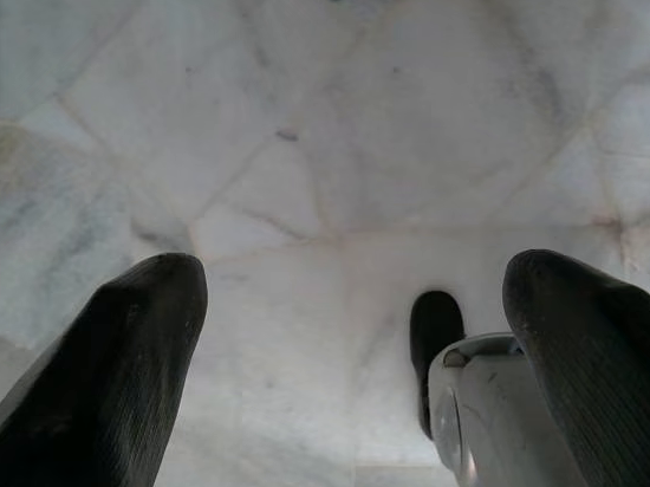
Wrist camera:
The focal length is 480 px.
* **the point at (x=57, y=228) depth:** 75 cm
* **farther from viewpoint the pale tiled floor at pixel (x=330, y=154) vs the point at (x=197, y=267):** The pale tiled floor at pixel (x=330, y=154)
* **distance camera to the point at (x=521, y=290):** 10 cm
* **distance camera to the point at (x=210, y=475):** 69 cm
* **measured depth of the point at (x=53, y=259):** 75 cm
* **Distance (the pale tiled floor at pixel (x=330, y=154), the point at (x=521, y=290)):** 61 cm
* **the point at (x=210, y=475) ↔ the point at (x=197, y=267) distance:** 69 cm
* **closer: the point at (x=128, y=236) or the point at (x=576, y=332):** The point at (x=576, y=332)
